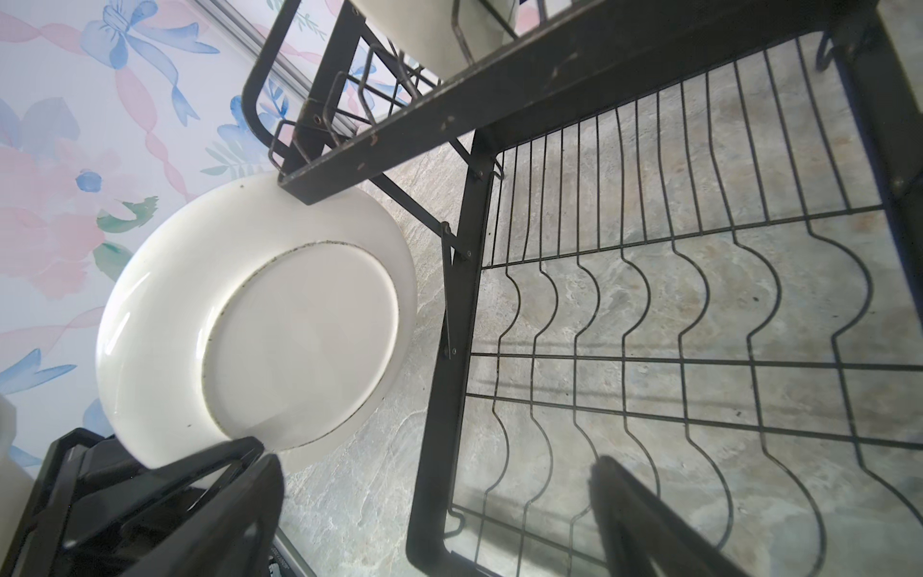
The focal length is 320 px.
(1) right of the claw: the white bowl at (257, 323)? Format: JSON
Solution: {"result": false}
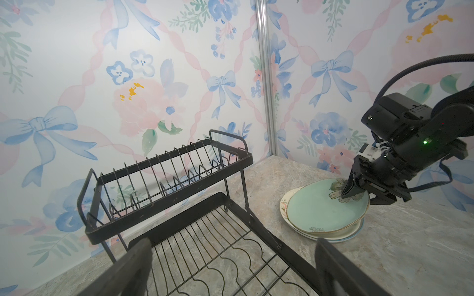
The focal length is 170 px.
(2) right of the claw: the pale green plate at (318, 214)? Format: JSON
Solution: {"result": true}
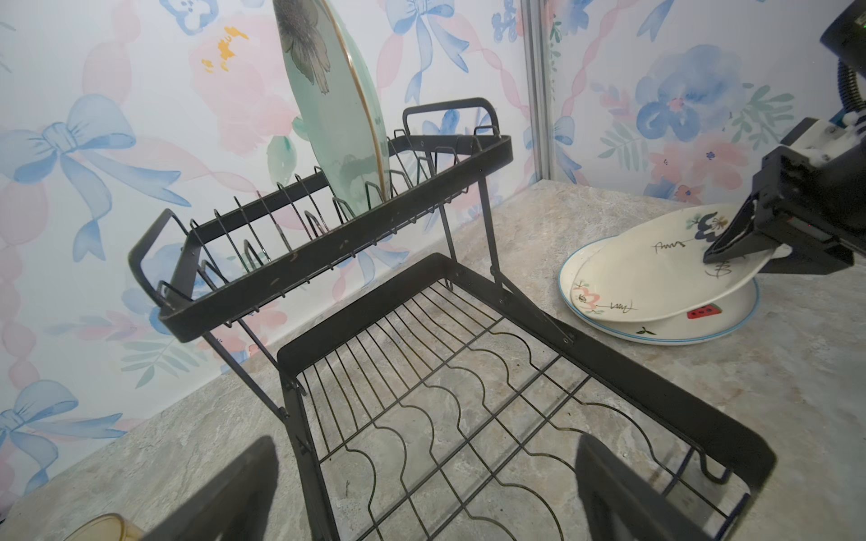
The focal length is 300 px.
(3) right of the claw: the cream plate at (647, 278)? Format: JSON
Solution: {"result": true}
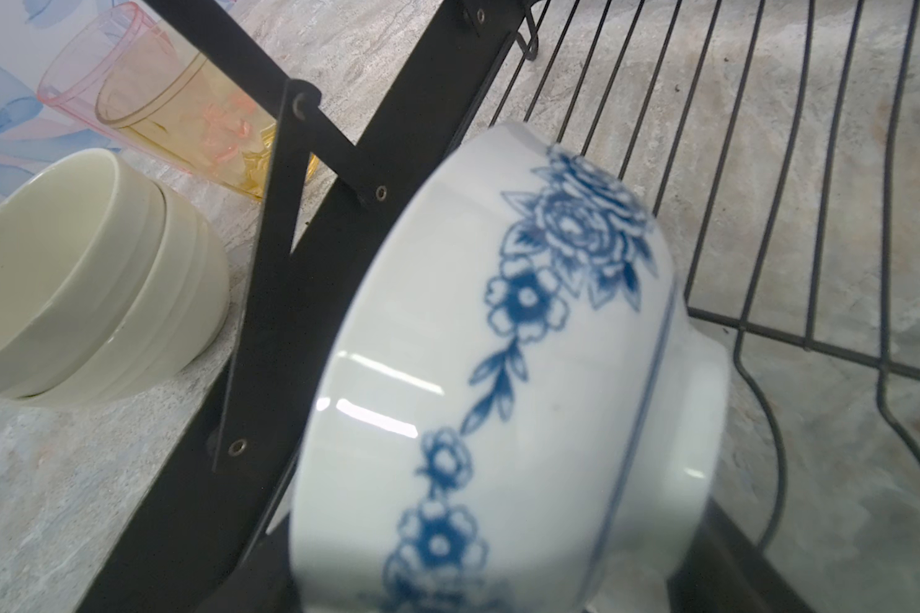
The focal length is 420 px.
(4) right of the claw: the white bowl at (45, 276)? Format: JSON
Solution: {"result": false}
